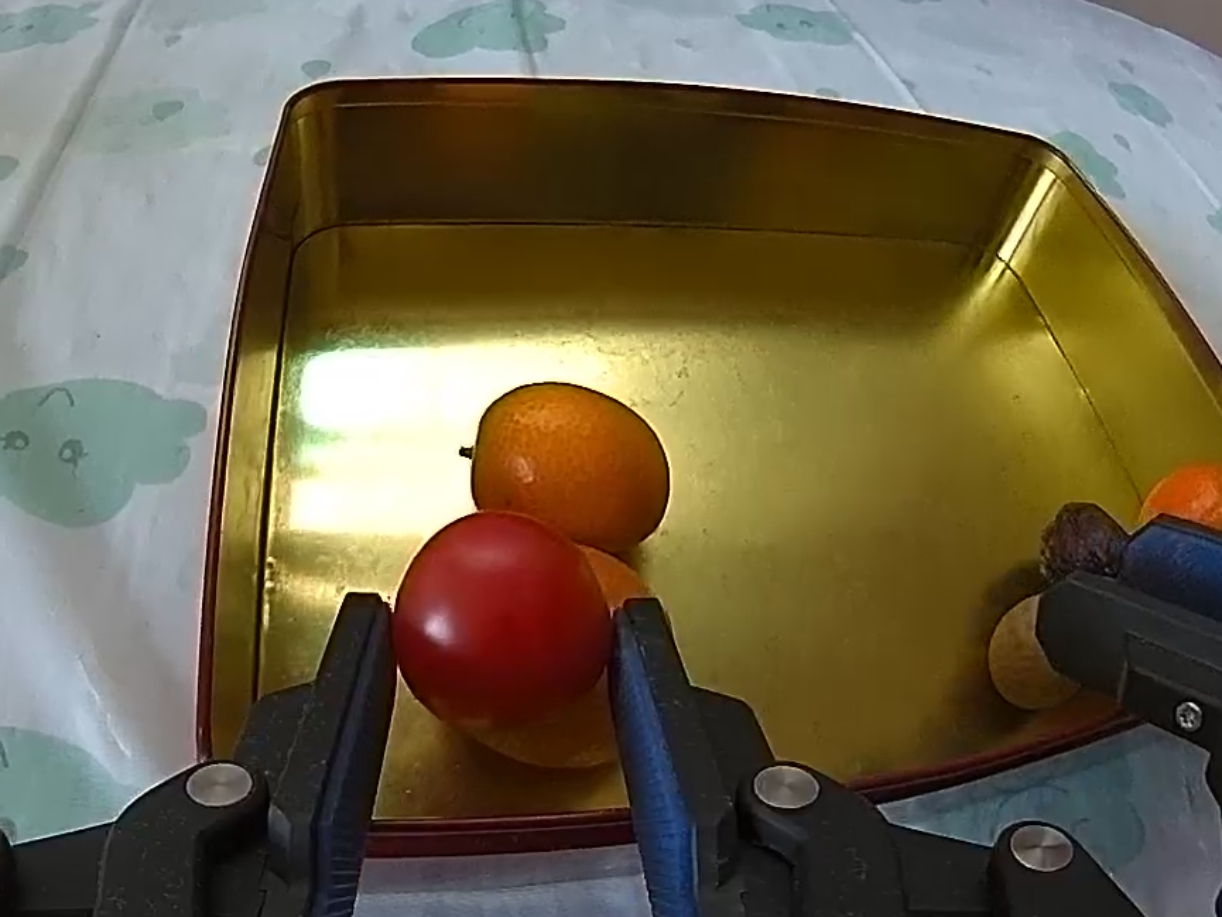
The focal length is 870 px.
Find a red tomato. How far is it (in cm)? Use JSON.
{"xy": [499, 640], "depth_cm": 10.7}
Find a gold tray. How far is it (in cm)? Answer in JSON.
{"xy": [633, 158], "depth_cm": 23.5}
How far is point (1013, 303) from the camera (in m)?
0.25
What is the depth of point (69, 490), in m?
0.18
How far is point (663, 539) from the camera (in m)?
0.19
